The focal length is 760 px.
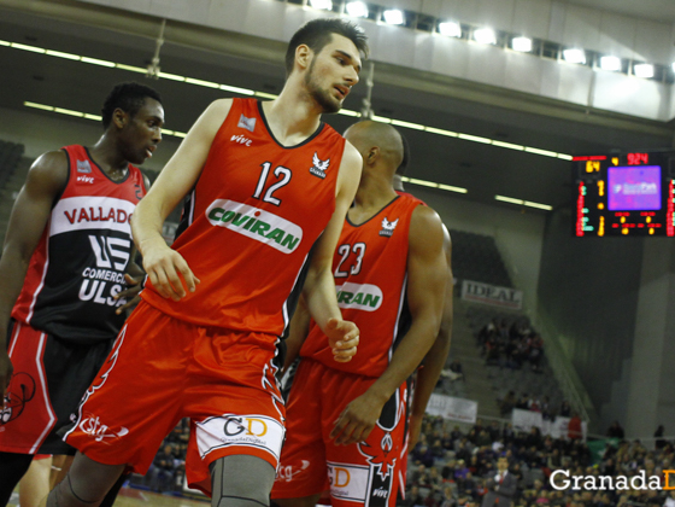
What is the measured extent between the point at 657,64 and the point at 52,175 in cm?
1592

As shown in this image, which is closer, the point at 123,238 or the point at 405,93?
the point at 123,238

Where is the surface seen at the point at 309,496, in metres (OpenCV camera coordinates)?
(-0.11, 0.97, 3.04)

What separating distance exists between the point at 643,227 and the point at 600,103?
3.99m

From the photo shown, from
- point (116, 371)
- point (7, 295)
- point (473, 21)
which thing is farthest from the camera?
point (473, 21)

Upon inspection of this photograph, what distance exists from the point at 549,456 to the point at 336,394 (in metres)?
13.1

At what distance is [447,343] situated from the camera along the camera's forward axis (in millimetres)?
3457

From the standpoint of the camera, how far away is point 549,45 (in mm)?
16182

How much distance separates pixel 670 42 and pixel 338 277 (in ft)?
52.2

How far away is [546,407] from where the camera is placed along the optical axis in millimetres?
17610

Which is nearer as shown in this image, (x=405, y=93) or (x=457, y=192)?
(x=405, y=93)

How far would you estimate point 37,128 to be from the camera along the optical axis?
23080 millimetres

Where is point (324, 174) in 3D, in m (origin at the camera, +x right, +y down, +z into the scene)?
(-0.04, -0.26, 2.46)

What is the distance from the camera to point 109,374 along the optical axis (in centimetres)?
226

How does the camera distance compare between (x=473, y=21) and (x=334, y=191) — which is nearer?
(x=334, y=191)

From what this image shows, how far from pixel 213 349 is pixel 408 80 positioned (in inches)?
554

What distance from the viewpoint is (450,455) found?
554 inches

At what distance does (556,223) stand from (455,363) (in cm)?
714

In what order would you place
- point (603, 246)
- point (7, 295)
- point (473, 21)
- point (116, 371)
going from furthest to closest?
point (603, 246)
point (473, 21)
point (7, 295)
point (116, 371)

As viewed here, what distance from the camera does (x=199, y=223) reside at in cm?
237

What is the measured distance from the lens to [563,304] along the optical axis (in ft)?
73.6

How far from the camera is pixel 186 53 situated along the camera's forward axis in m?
16.1

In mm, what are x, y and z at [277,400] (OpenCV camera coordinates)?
(-179, 441, 2288)
